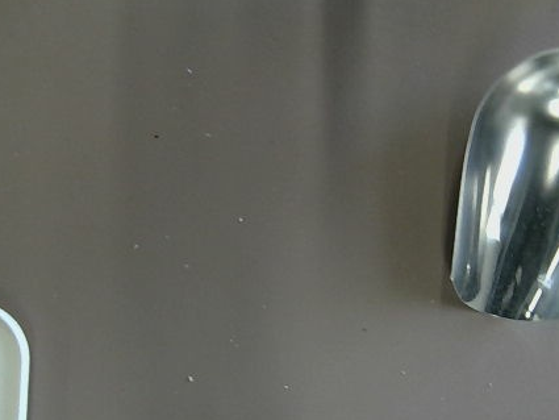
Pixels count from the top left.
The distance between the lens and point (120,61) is 37.0 cm.
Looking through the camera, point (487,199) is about 32.8 cm away.
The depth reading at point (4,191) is 36.9 cm.
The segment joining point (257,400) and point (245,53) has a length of 20.6 cm.
